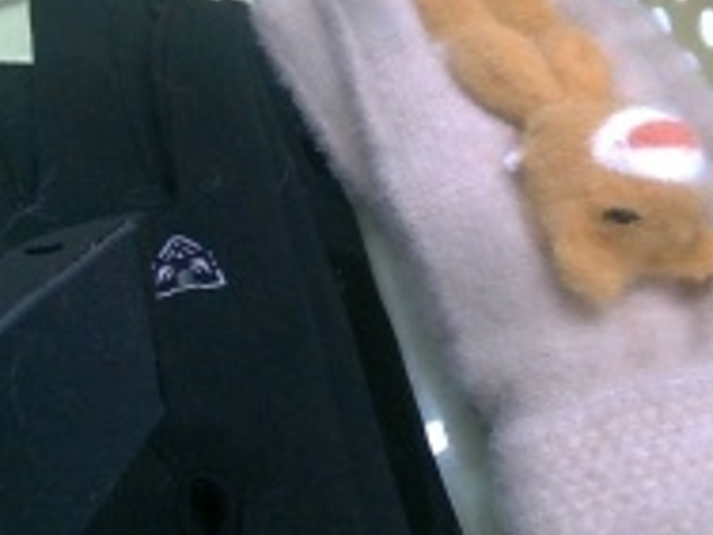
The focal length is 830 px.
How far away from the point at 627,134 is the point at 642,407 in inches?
2.12

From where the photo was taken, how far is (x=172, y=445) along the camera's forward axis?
0.507 feet

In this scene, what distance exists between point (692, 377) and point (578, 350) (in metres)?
0.022

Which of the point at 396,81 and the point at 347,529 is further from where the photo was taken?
the point at 396,81

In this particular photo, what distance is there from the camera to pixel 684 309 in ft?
0.511

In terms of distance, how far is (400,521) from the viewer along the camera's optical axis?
0.152 m

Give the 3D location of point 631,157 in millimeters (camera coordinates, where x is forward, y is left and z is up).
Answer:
(156, -54, 22)

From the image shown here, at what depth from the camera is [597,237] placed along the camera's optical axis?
0.156 meters

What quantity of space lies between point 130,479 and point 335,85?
9.6 centimetres

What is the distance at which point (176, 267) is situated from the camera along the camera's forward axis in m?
0.170

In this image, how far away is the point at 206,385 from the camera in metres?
0.160

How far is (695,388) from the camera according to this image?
0.488 feet

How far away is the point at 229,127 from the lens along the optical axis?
0.184m

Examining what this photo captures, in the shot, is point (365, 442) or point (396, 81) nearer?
point (365, 442)

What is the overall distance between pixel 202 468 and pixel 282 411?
0.055 feet

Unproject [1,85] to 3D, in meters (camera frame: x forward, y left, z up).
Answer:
(0.197, 0.076, 0.040)

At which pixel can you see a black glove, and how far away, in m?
[252,442], 0.154 m

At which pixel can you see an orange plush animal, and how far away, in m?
(555,134), 0.162 m

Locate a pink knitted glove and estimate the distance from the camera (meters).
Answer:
(650, 366), 0.152 meters
